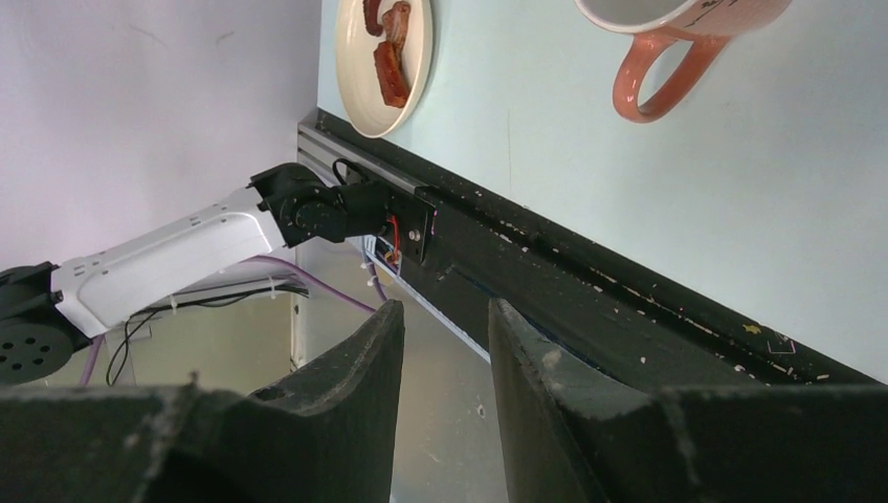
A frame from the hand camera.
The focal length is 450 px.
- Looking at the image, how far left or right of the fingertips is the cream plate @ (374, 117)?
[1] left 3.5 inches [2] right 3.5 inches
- 1
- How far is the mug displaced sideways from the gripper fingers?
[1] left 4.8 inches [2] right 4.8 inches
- 2
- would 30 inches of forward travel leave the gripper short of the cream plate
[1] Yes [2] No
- 2
